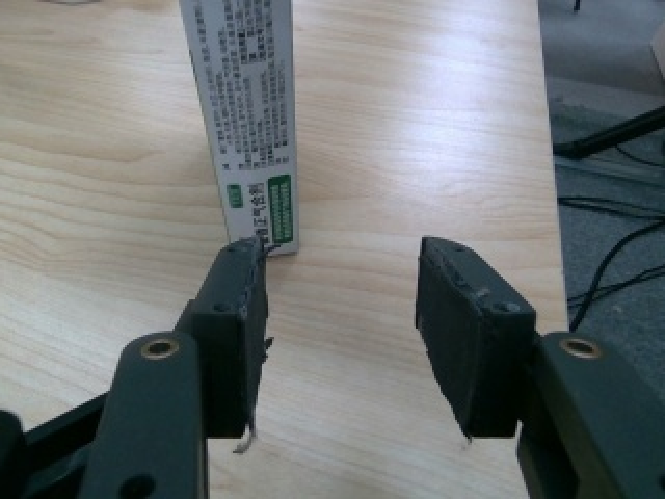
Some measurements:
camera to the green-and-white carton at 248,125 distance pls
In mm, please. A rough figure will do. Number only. 137
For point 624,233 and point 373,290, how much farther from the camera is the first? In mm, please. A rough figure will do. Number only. 875
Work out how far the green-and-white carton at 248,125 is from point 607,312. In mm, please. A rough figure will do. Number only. 983
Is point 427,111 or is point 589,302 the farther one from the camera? point 589,302
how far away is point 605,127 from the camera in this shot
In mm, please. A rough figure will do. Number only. 1316
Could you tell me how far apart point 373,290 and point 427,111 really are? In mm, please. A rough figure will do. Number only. 134
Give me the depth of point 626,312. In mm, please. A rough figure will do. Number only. 925
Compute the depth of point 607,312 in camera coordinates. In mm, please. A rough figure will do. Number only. 921
